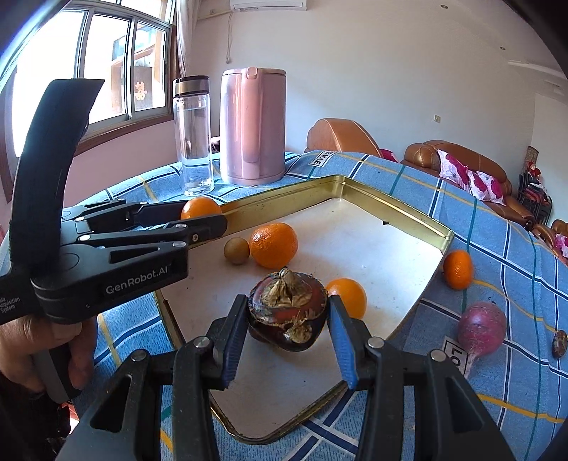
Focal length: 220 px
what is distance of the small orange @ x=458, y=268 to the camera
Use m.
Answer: 0.187 m
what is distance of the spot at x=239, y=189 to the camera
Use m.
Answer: 0.370 m
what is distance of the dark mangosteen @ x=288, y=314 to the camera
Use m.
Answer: 0.099 m
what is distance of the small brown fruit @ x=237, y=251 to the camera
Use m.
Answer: 0.204 m
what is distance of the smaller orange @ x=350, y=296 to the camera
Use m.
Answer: 0.149 m
